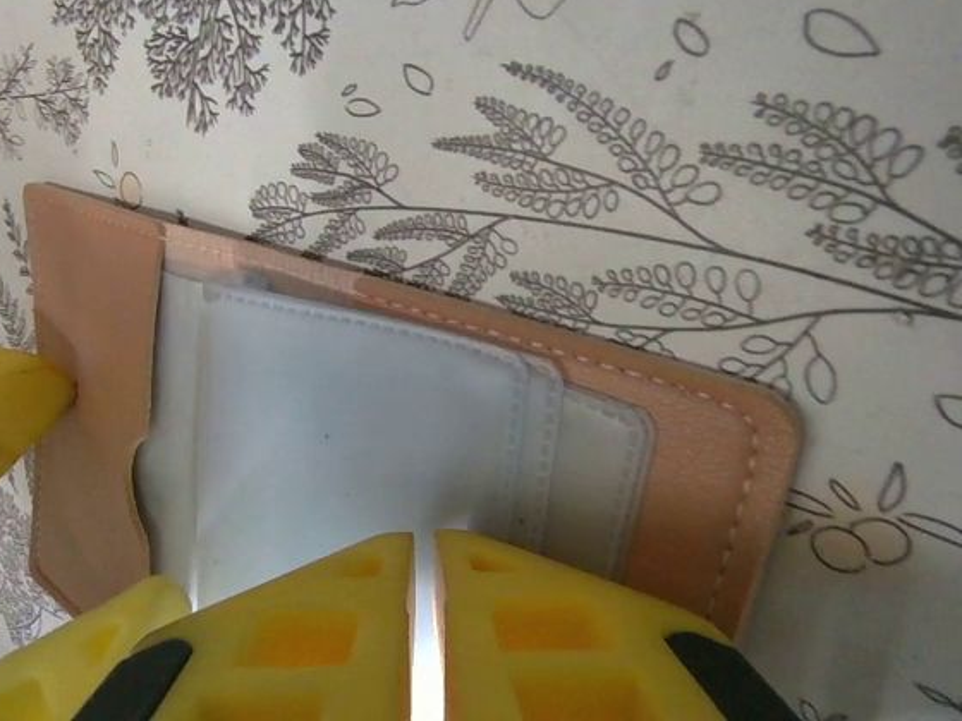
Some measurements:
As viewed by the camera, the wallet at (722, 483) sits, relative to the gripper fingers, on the right.
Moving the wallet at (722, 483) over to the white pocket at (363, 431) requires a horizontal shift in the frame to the left.
